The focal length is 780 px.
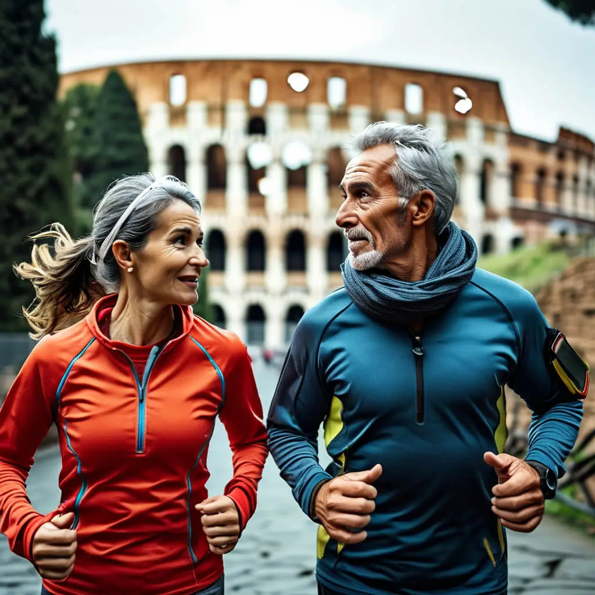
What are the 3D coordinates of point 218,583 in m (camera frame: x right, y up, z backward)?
(-0.25, -0.91, -2.47)

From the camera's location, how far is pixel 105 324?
2.60 meters

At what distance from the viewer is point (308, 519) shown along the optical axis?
23.1 feet

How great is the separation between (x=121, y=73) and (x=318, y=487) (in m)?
40.2

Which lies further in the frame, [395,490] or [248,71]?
[248,71]

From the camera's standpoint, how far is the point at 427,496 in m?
2.25

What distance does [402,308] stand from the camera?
88.6 inches

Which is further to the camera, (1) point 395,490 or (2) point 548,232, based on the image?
(2) point 548,232

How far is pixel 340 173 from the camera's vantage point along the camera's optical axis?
3997 centimetres

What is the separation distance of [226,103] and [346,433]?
125ft

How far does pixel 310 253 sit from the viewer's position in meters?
38.9

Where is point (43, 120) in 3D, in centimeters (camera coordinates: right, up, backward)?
(-501, 349, -1534)

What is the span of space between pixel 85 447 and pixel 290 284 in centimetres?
3679

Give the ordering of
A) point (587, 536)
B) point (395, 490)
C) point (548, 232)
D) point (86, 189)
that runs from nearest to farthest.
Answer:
point (395, 490), point (587, 536), point (86, 189), point (548, 232)

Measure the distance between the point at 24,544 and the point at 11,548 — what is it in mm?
80

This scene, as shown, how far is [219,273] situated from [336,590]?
37315mm

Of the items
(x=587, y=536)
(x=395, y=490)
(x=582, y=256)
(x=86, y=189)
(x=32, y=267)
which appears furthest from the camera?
(x=86, y=189)

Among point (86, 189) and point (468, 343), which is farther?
point (86, 189)

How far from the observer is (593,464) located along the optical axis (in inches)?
246

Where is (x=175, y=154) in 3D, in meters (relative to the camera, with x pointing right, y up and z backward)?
(-6.38, 7.44, -40.59)

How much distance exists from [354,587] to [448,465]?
1.46 feet

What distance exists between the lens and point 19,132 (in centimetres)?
1514

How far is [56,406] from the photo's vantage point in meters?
2.44
